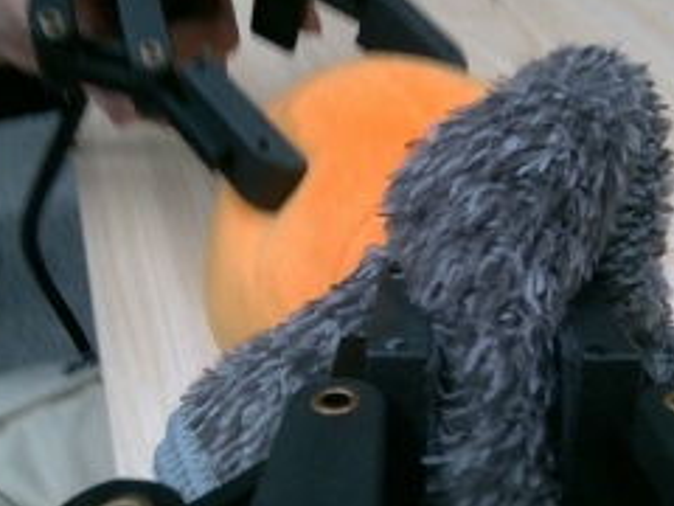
Operator: For the log: distance between the orange toy seen at (313, 203) and the cloth seen at (537, 203)? I need it in cm. No need to be exact. Write numbers in words.
Robot: eight centimetres
Operator: Find the depth of the cloth seen at (537, 203). I need it in cm. No need to be exact. Write numbers in words.
Robot: eight centimetres
Operator: If I'm looking through this camera, how far away is the orange toy seen at (313, 203)? I need it in cm. No need to be exact. Write numbers in words.
Robot: fifteen centimetres
Operator: Depth-wise, how much farther is the point at (467, 35) than the point at (669, 260)? I need it in cm. No need to be exact. Write numbers in words.
Robot: thirteen centimetres
Operator: Depth-wise, the point at (293, 411) or the point at (153, 411): which comes first?
Robot: the point at (293, 411)
